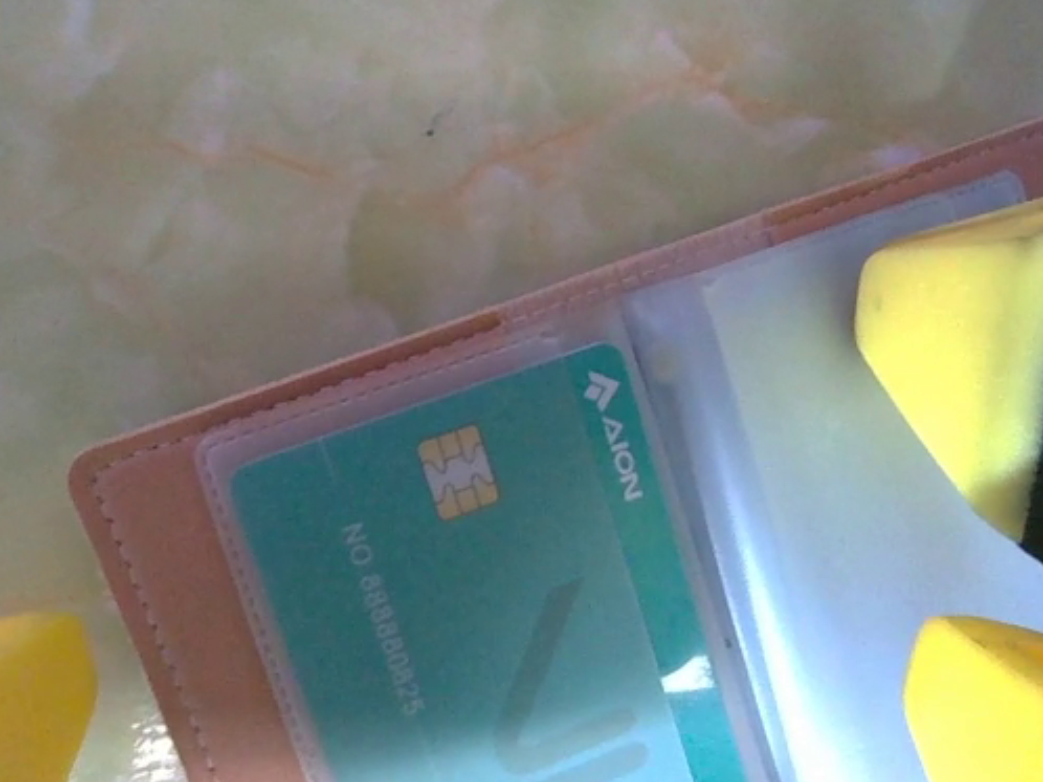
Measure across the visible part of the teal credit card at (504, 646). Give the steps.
True size ≈ 5.4 cm
Endpoints: (305, 704), (687, 593)
Apparent size = √((687 − 305)² + (704 − 593)²) = 398 px
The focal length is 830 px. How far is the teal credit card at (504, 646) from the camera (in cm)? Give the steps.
Depth = focal length × true size ÷ apparent size = 830 × 5.4 ÷ 398 = 11.3 cm
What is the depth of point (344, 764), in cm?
10.8
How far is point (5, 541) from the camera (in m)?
0.106
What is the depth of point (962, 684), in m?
0.081
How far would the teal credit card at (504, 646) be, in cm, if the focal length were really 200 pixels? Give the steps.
Depth = focal length × true size ÷ apparent size = 200 × 5.4 ÷ 398 = 2.7 cm
